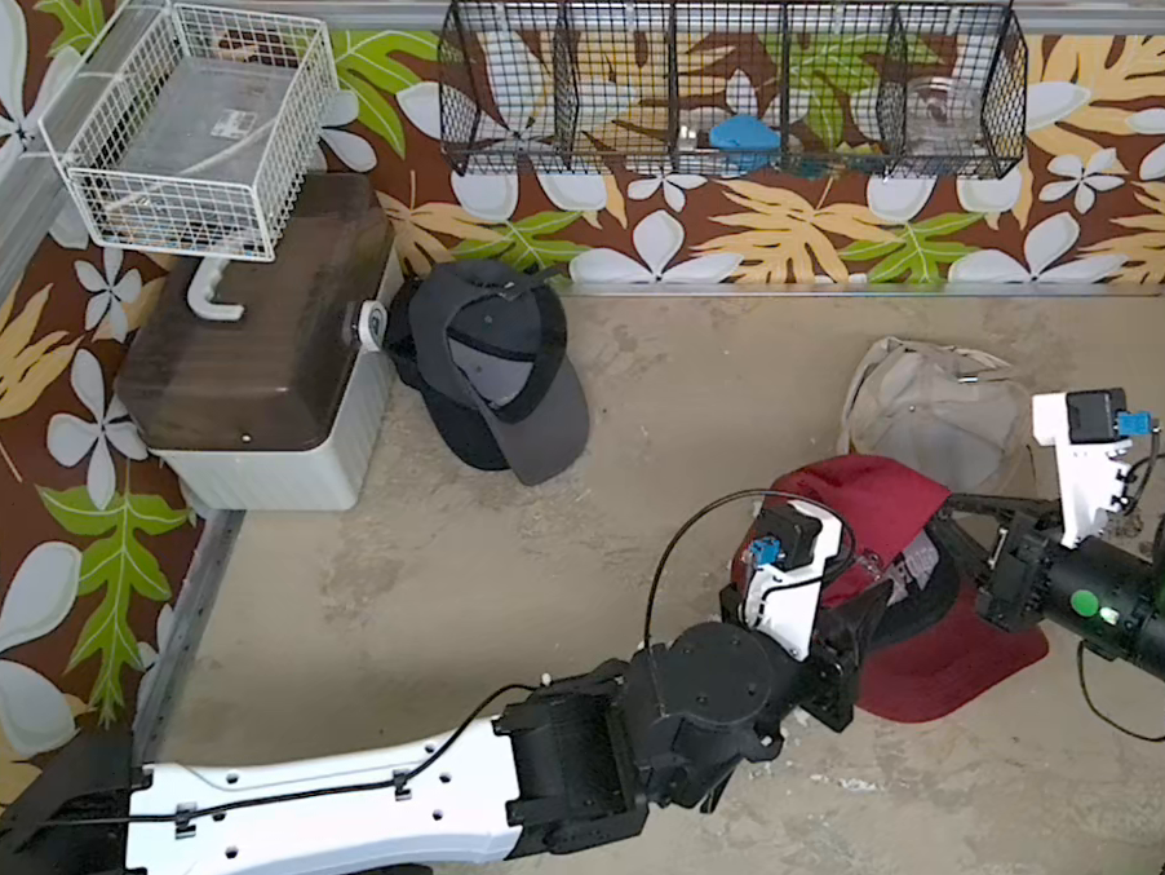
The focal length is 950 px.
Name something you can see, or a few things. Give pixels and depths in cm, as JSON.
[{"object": "white box with brown lid", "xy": [248, 381], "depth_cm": 93.5}]
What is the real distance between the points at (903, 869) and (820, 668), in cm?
35.0
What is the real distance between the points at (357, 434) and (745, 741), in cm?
67.5
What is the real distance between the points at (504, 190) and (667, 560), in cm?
78.7
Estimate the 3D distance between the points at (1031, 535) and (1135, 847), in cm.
46.8
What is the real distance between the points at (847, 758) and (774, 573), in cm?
39.7
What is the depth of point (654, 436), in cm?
109.3
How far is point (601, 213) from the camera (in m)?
1.186
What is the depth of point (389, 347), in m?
1.014
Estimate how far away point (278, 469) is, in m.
0.946
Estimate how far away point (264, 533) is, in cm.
101.0
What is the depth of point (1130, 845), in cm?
82.1
